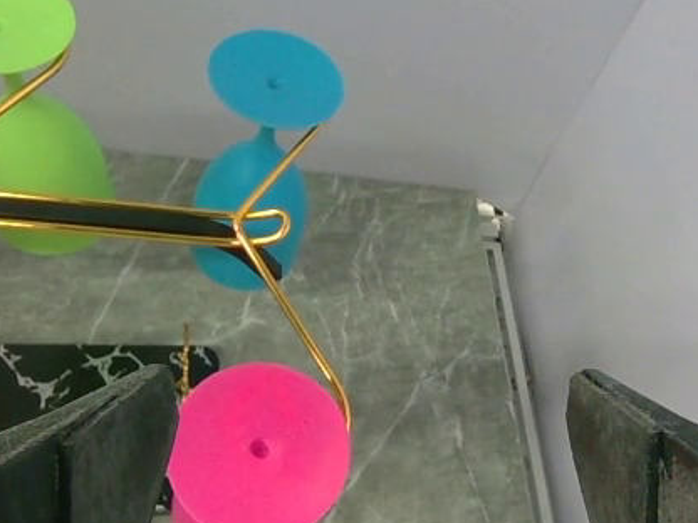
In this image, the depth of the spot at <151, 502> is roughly 13.5 centimetres.
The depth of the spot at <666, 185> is 49.4 centimetres.
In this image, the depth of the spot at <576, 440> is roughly 13.7 centimetres.
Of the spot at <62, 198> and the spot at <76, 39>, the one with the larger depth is the spot at <76, 39>.
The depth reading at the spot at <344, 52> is 61.6 centimetres.
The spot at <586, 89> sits 63.4 centimetres from the camera.
